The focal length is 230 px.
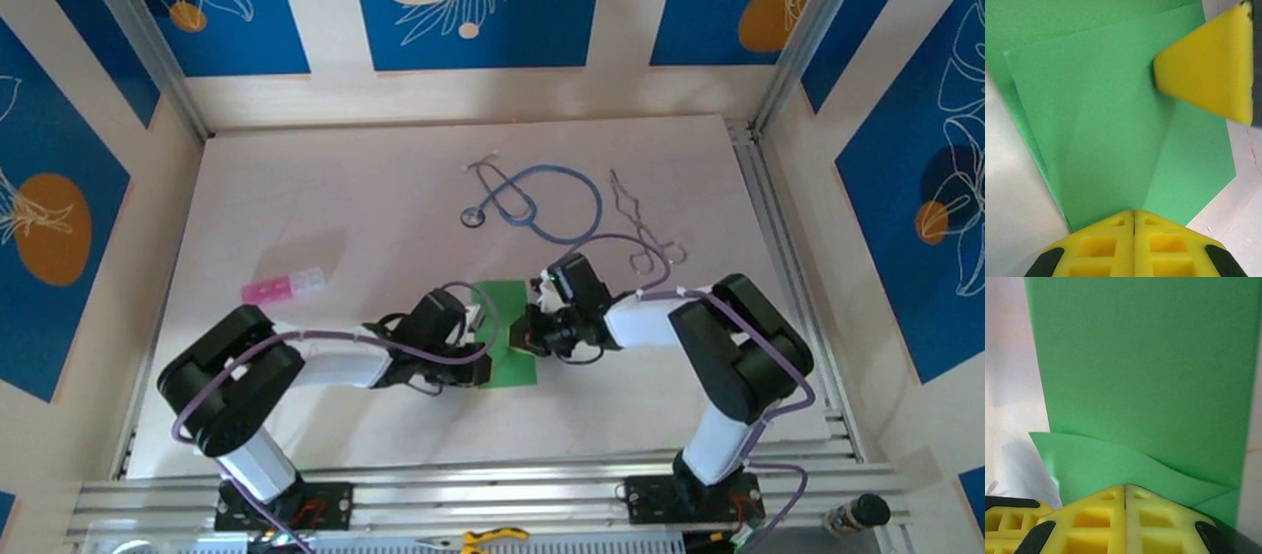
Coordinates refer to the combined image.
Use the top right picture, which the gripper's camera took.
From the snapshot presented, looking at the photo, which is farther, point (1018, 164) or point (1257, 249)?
point (1257, 249)

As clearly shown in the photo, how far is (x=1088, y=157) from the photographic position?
0.263 feet

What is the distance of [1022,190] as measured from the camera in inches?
2.80

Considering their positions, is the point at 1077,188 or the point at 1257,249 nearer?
the point at 1077,188

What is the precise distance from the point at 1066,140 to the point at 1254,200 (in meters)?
0.142

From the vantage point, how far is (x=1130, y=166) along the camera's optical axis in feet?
0.299

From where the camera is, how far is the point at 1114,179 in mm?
87

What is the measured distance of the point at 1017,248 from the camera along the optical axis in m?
0.072

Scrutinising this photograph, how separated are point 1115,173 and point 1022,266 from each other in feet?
0.140

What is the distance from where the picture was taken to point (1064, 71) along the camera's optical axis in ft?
0.238

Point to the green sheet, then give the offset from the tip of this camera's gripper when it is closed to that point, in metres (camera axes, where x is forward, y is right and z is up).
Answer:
(1108, 115), offset (-0.010, -0.010, 0.043)

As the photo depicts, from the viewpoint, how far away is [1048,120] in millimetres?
71

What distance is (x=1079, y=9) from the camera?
0.074m

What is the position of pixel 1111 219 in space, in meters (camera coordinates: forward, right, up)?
(0.082, -0.004, -0.029)

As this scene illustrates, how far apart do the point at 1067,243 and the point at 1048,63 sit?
5.4 cm

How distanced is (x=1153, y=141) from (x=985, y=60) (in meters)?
0.065

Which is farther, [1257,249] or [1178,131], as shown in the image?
[1257,249]

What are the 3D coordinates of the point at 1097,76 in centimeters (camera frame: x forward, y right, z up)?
(7.9, -0.9, 2.2)
